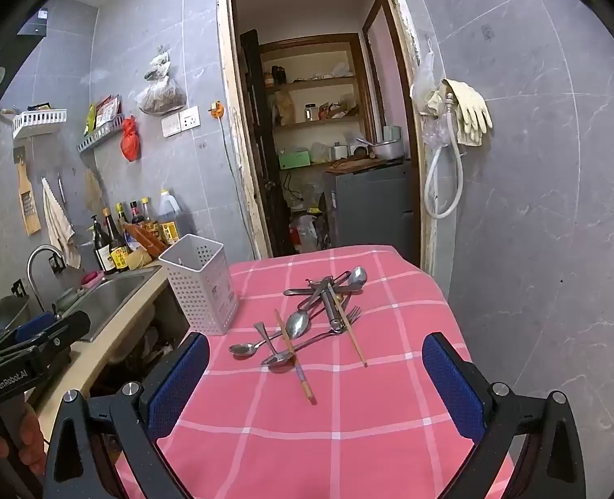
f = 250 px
depth to the pink checked tablecloth at (332, 437) (inches) = 8.5
more distant: point (374, 205) or point (276, 73) = point (276, 73)
depth of the white perforated holder at (200, 289) (inches) = 15.3
distant one of point (317, 343), point (335, 144) = point (335, 144)
point (118, 128) z distance from camera (inches) = 30.0
